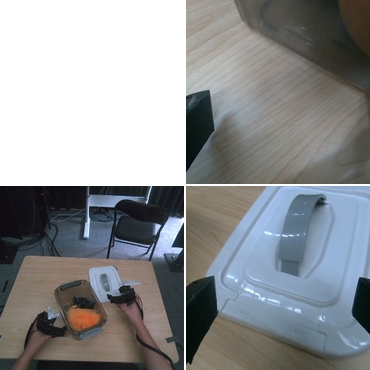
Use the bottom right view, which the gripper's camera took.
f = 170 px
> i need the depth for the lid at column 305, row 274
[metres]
0.170 m
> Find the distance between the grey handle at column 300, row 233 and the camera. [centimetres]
15.7 cm
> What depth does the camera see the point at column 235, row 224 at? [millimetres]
228 mm
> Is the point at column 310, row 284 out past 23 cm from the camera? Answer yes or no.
No
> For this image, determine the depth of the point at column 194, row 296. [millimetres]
66 mm
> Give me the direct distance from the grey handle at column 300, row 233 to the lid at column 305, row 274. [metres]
0.040 m
